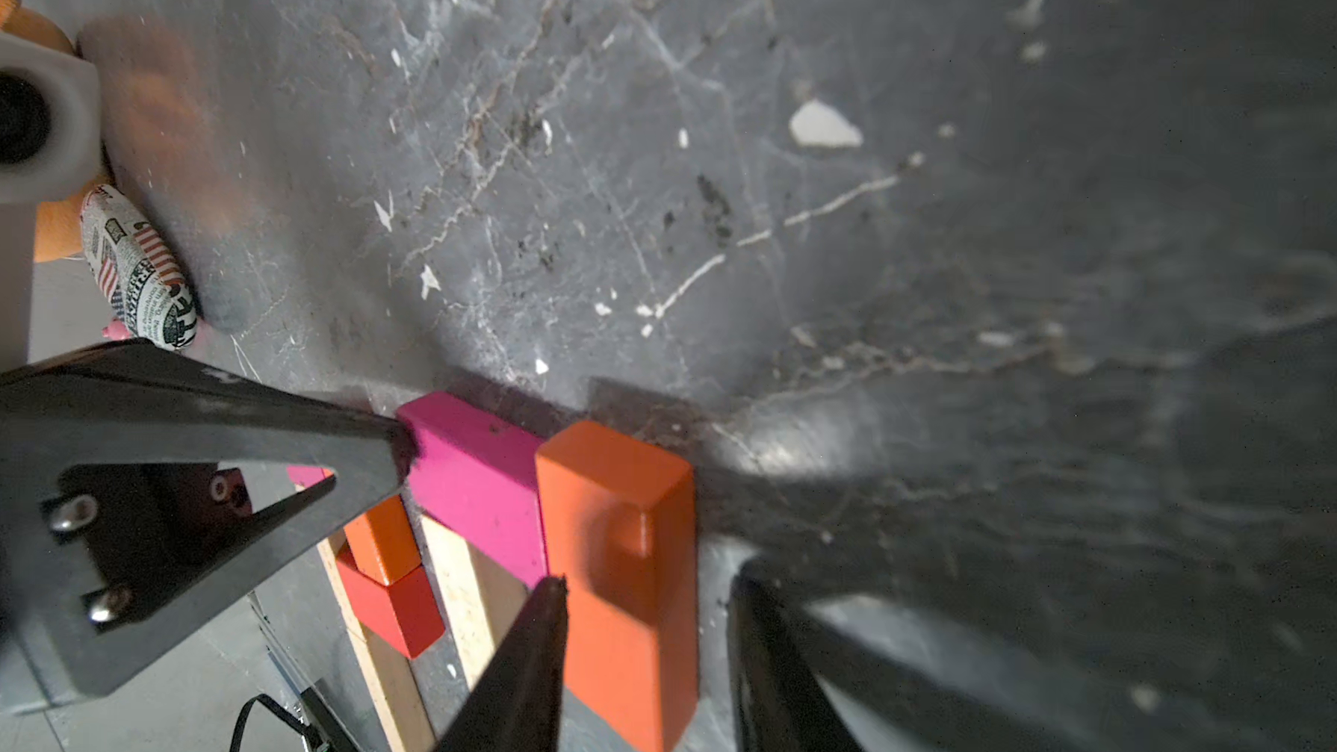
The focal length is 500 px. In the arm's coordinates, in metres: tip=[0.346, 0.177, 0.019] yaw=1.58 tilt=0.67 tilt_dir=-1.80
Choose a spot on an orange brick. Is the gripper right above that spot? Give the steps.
Orange brick: pixel (622, 526)
Where the gripper would land: (657, 602)
Error right in the picture ≈ -0.005 m
Error up in the picture ≈ 0.016 m
Picture right, in the arm's axes = (cos(yaw), sin(yaw)) = (cos(1.58), sin(1.58)) = (-0.009, 1.000)
Picture up, in the arm's axes = (-sin(yaw), cos(yaw)) = (-1.000, -0.009)
Move = error right * picture right + error up * picture up = -0.005 * (-0.009, 1.000) + 0.016 * (-1.000, -0.009) = (-0.016, -0.005) m
Goal = tip + move = (0.346, 0.177) + (-0.016, -0.005) = (0.330, 0.172) m
Distance to move = sqrt((-0.016)^2 + (-0.005)^2) = 0.017 m
Lined up (within 0.02 m)? 0.017 < 0.02, so yes
